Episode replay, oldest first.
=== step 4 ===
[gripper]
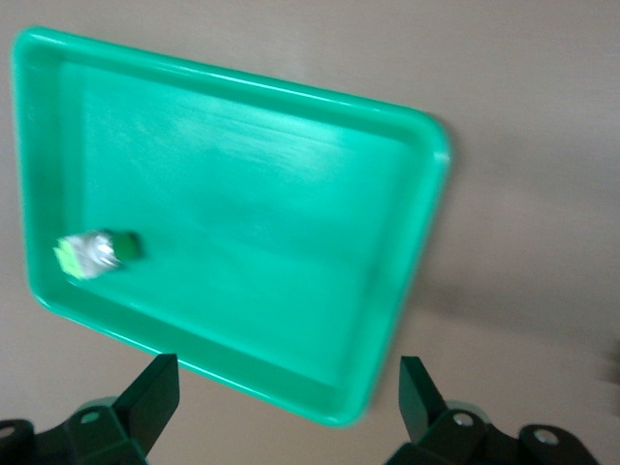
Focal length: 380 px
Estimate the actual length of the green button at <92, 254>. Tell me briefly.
The longest visible dimension of the green button at <92, 254> is 0.072 meters.
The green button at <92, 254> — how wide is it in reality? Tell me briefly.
A grasp on the green button at <92, 254> requires a jaw opening of about 0.039 meters.
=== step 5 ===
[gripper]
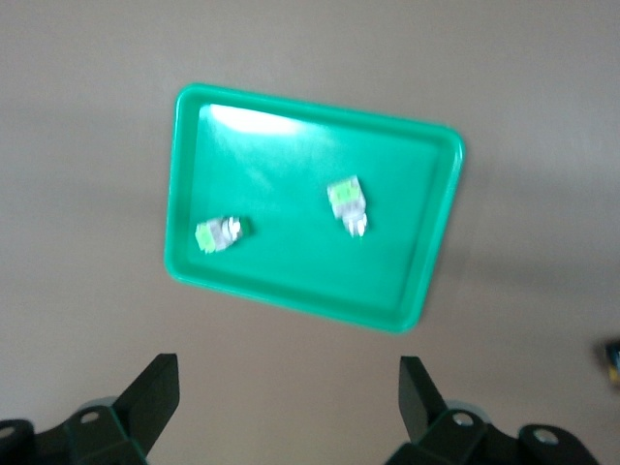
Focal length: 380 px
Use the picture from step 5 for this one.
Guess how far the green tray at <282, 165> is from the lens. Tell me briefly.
The green tray at <282, 165> sits 0.465 meters from the camera.
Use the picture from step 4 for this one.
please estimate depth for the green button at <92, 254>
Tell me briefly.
The green button at <92, 254> lies at roughly 0.323 meters from the camera.
